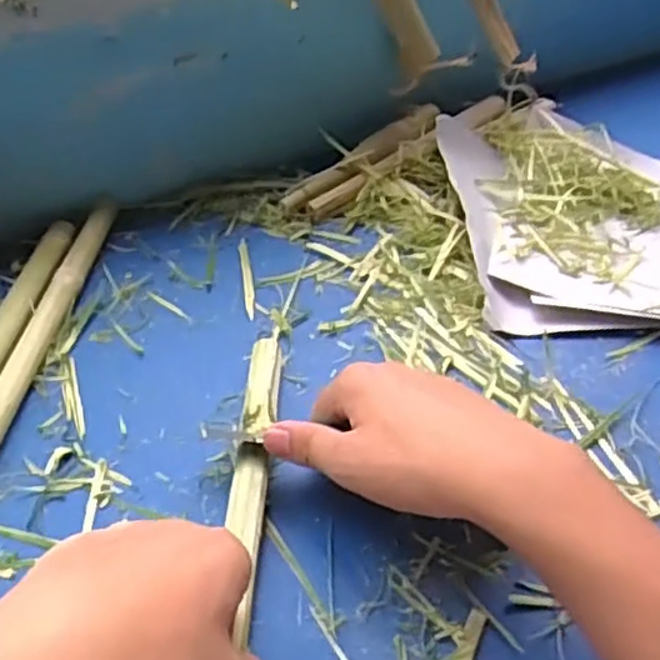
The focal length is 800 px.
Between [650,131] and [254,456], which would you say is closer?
[254,456]

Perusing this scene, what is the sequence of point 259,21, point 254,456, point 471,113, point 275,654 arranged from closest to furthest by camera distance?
point 275,654
point 254,456
point 259,21
point 471,113

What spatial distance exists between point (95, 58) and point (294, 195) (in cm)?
18.5

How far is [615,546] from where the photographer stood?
1.088 ft

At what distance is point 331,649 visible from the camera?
388 millimetres

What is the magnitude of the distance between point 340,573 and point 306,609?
28 millimetres

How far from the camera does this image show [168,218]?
629 millimetres

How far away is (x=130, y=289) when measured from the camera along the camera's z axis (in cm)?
56.9

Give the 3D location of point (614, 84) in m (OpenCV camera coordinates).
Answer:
(0.307, -0.267, 0.890)

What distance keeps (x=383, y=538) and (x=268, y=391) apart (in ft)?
0.362

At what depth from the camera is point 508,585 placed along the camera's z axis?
0.417 m

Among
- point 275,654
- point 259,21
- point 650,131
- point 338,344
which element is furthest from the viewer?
point 650,131

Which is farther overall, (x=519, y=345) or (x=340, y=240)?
(x=340, y=240)

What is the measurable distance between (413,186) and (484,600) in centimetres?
34.6

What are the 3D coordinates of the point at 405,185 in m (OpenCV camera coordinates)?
(0.060, -0.117, 0.651)

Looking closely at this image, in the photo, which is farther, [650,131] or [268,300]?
[650,131]

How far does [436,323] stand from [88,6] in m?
0.322

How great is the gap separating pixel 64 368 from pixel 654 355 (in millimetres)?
389

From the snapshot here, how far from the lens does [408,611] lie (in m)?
0.404

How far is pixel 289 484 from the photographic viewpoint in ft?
1.481

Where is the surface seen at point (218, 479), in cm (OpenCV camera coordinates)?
(-6.5, 8.6, 45.5)

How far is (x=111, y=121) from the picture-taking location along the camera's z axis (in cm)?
58.3

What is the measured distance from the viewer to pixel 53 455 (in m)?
0.454
